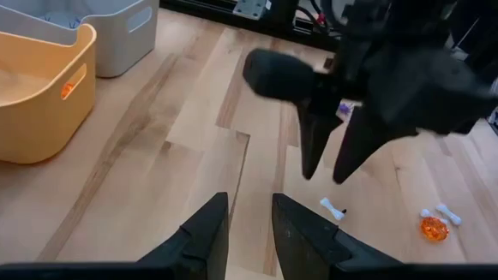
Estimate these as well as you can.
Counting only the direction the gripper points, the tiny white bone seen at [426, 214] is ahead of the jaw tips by 149 mm.
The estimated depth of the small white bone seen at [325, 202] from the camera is 274 mm.
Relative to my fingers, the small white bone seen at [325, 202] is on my right.
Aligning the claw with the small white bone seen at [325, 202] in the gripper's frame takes 87 mm right and 81 mm down.
